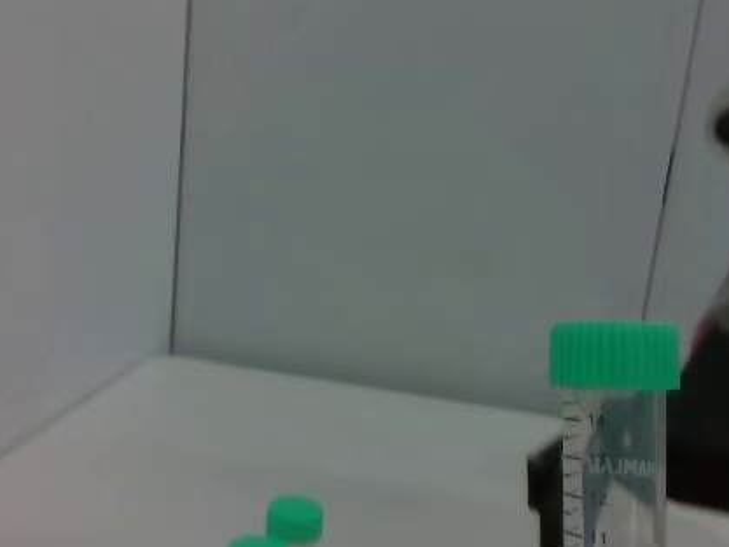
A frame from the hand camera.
Camera-to-pixel column 194, row 18 range? [m] Roughly is fine.
Answer: 0.87 metres
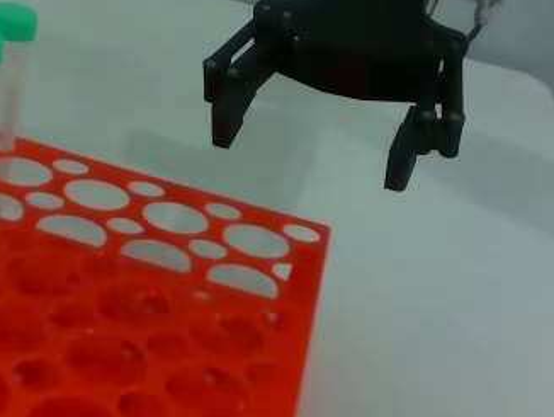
Camera-to-rack at column 209, row 390 range? [m] Roughly is fine.
Answer: 0.36 metres
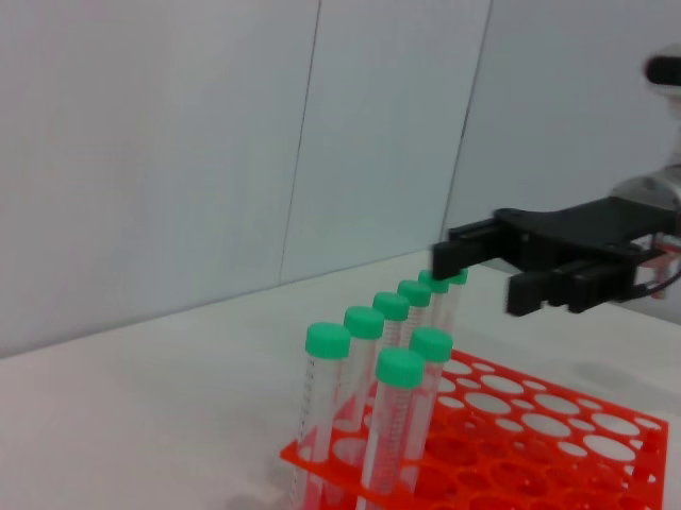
Camera-to-tubes at column 396, row 425 range? [m] Roughly is fine.
Answer: 0.30 metres
